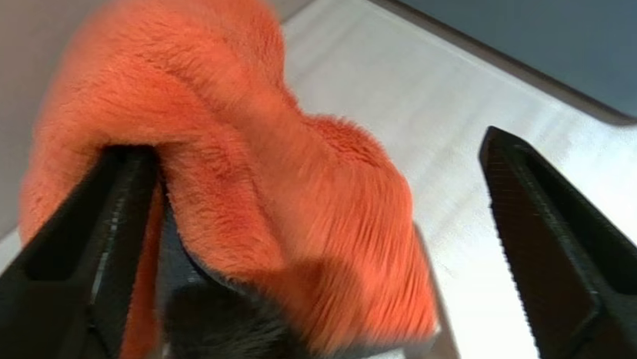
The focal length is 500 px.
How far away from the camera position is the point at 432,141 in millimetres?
204

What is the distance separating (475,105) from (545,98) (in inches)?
1.11

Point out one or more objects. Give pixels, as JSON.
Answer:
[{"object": "tabletop", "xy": [475, 129]}, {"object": "cloth", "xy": [235, 181]}]

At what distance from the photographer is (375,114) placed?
0.213 meters

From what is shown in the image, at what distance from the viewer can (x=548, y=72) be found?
211 millimetres

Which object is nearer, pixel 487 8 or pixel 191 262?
pixel 191 262

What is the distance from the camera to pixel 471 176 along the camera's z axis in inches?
7.69

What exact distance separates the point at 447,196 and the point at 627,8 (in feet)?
0.280

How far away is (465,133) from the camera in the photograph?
0.205 metres

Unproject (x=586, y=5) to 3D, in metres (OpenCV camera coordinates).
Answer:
(0.093, -0.061, 0.179)

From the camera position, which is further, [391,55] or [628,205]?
[391,55]

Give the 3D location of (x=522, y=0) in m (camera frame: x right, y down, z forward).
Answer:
(0.077, -0.068, 0.194)

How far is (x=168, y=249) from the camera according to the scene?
0.089 meters

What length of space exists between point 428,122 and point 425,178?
0.026 meters

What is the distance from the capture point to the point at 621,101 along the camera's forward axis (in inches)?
7.82

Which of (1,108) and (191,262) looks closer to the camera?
(191,262)

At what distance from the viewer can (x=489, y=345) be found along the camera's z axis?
0.539ft
